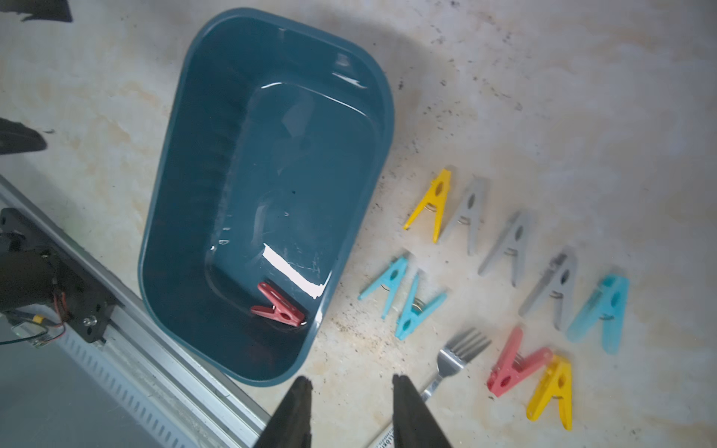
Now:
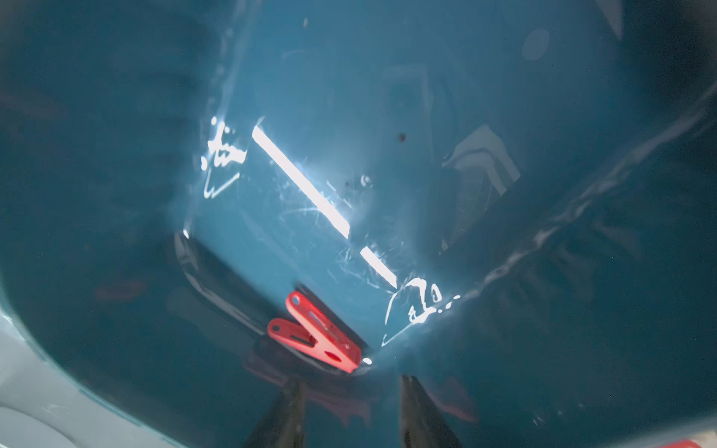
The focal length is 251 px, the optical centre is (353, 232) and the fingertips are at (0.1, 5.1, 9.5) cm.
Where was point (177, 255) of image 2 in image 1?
[205, 275]
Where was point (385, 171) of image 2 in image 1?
[292, 208]
